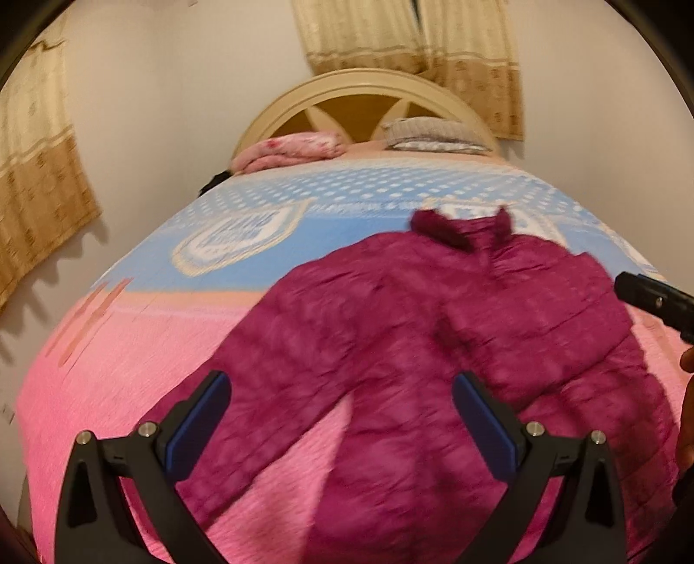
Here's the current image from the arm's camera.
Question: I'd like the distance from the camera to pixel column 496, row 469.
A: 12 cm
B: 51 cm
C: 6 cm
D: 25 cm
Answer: C

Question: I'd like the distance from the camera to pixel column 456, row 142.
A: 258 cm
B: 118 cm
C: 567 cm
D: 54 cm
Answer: B

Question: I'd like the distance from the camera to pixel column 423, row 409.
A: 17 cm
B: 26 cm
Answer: A

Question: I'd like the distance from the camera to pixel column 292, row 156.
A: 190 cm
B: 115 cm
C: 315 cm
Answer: B

